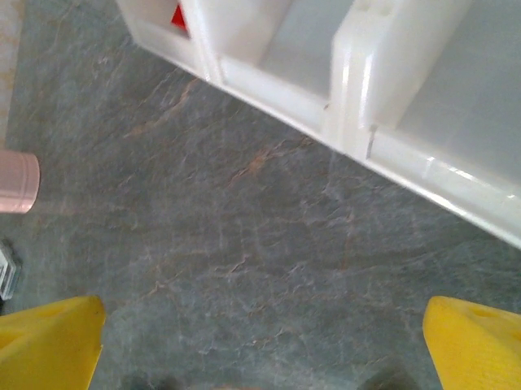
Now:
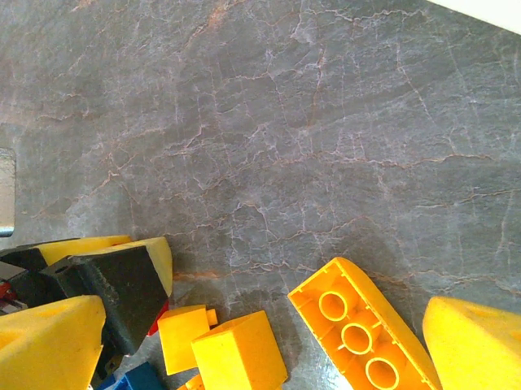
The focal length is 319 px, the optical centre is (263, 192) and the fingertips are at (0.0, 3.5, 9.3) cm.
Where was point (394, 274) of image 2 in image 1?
out of view
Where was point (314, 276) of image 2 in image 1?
out of view
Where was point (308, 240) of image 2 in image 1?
[346, 370]
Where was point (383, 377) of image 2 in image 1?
out of view
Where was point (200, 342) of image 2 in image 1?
out of view
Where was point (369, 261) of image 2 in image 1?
out of view
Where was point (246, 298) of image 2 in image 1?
out of view
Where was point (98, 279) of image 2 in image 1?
out of view
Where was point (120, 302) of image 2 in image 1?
out of view
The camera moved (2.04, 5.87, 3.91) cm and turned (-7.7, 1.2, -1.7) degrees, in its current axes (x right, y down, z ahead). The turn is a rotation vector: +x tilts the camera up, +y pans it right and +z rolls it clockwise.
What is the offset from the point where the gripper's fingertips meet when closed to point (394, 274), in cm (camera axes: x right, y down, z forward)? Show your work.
In image 1: out of view, so can't triangulate
Depth ≈ 14.7 cm
Right of the camera = (x - centre x) * depth / focal length = (394 - 263) * 14.7 / 319 = 6.0 cm
Down from the camera = (y - centre y) * depth / focal length = (274 - 192) * 14.7 / 319 = 3.8 cm
Offset = (right, down, depth) - fingertips = (6.0, 3.8, 14.7) - (0.0, 3.5, 9.3) = (6.0, 0.3, 5.4) cm
Between the fingers? no
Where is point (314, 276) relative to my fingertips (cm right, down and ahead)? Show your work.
In image 1: out of view, so can't triangulate
Depth ≈ 14.3 cm
Right of the camera = (x - centre x) * depth / focal length = (314 - 263) * 14.3 / 319 = 2.3 cm
Down from the camera = (y - centre y) * depth / focal length = (276 - 192) * 14.3 / 319 = 3.8 cm
Offset = (right, down, depth) - fingertips = (2.3, 3.8, 14.3) - (0.0, 3.5, 9.3) = (2.3, 0.3, 5.0) cm
Between the fingers? no
